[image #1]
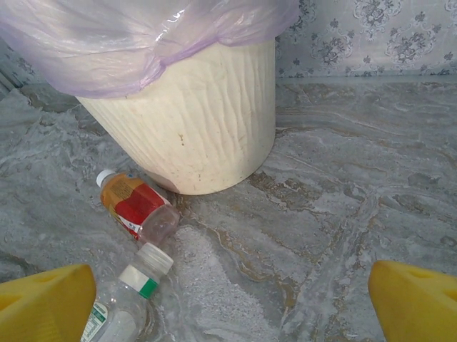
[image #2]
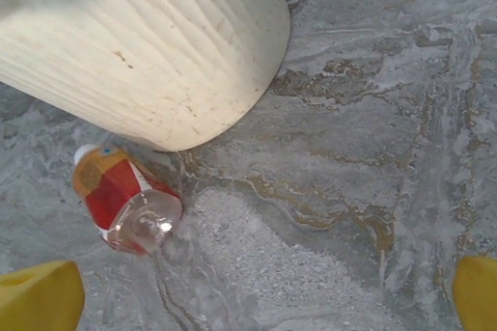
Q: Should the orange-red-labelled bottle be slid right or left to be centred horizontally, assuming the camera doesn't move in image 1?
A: right
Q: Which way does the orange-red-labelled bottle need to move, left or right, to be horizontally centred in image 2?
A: right
